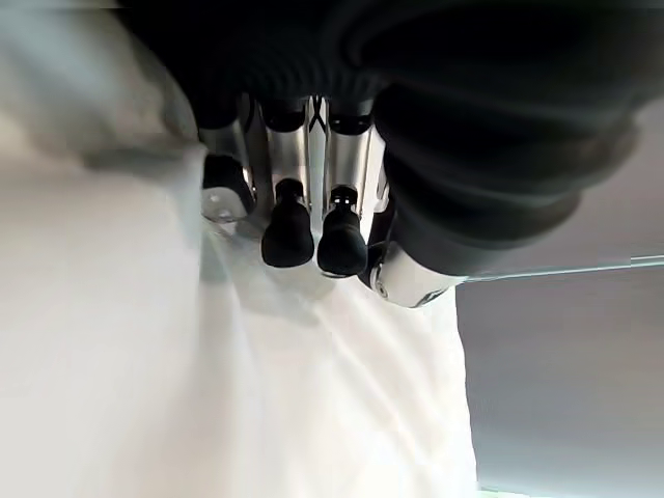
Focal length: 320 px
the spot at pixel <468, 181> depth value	2.4 in.
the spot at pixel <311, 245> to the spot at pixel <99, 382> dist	2.6 in.
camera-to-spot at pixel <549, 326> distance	33.7 in.
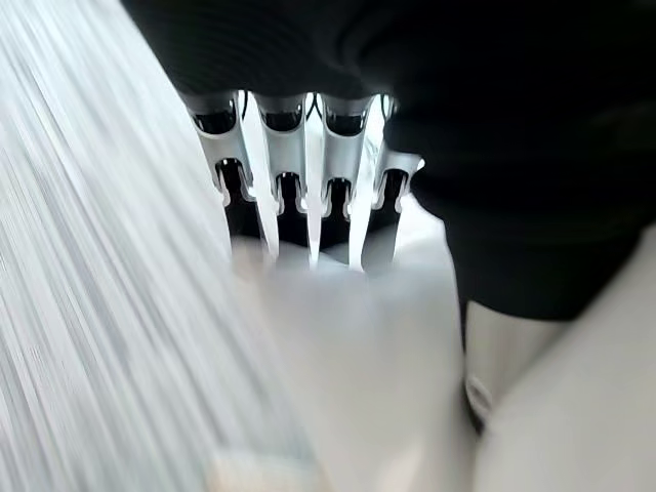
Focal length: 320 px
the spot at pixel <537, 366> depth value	3.0 in.
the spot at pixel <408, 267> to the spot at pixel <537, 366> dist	2.8 in.
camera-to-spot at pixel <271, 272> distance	5.5 in.
